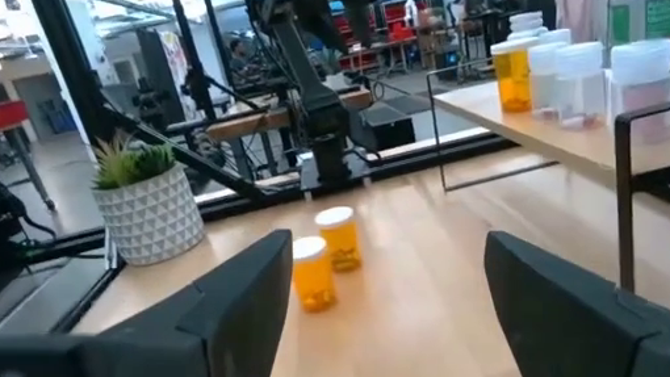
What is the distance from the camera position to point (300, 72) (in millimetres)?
727

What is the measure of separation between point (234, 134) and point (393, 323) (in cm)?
152.6

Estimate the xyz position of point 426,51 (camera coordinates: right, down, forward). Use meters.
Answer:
(0.899, -1.341, 4.119)

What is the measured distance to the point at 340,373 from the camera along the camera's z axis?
0.351 metres

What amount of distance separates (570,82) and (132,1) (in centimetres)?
421.4

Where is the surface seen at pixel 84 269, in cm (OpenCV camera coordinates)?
(-39.3, 12.8, 68.6)

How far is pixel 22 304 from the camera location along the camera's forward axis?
2.024 feet

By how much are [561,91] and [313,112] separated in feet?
1.489

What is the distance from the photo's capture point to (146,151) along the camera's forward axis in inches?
25.43

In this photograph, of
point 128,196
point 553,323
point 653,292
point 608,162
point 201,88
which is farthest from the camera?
point 201,88

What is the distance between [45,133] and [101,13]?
1.197 meters

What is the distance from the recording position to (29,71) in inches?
151.08

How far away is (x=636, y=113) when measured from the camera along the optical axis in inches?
8.65

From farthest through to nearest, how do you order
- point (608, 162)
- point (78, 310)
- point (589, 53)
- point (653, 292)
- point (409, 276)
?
point (78, 310) > point (409, 276) > point (653, 292) > point (589, 53) > point (608, 162)

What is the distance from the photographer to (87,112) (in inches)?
23.97

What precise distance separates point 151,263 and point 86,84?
0.894ft

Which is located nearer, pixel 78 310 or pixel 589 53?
pixel 589 53

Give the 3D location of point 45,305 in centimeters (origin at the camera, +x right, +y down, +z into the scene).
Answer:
(-39.5, 16.0, 59.8)

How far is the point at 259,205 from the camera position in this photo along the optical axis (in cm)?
78.4

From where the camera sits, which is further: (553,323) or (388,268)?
(388,268)

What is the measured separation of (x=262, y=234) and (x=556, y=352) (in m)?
0.616

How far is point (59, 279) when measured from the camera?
676mm

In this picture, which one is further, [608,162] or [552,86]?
[552,86]
